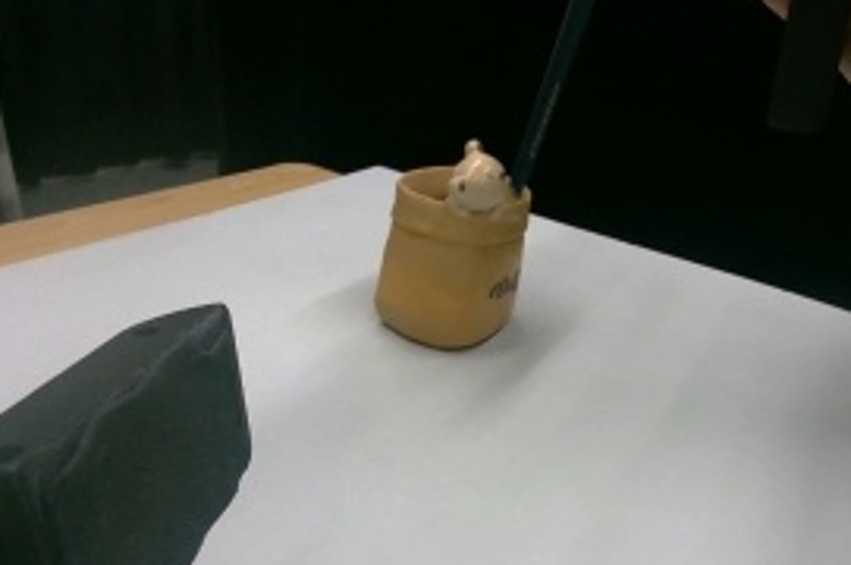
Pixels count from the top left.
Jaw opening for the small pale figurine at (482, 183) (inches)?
1.2 inches
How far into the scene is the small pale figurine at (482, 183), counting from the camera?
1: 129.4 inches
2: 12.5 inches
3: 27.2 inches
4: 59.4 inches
2
